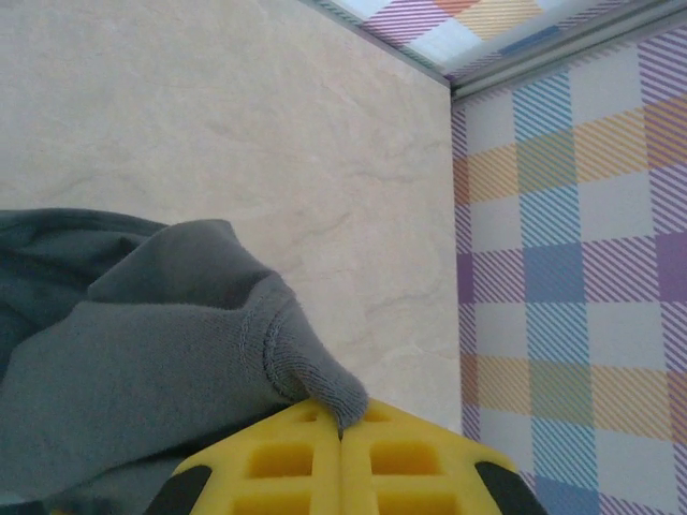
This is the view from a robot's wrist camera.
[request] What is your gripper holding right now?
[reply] My gripper is pinching a piece of grey cloth.
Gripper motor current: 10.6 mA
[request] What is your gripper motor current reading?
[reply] 10.6 mA
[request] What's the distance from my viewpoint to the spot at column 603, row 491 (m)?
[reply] About 0.570 m.
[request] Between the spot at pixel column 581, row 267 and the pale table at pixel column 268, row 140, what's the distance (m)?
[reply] Close to 0.476 m.
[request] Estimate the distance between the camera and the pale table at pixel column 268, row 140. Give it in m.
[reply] That's 0.443 m.
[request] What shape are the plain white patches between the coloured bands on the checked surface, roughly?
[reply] Square
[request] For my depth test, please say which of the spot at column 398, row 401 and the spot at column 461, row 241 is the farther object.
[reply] The spot at column 461, row 241 lies farther out.
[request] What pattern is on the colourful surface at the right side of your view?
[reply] It has a checked pattern of blue, purple and orange bands on white.
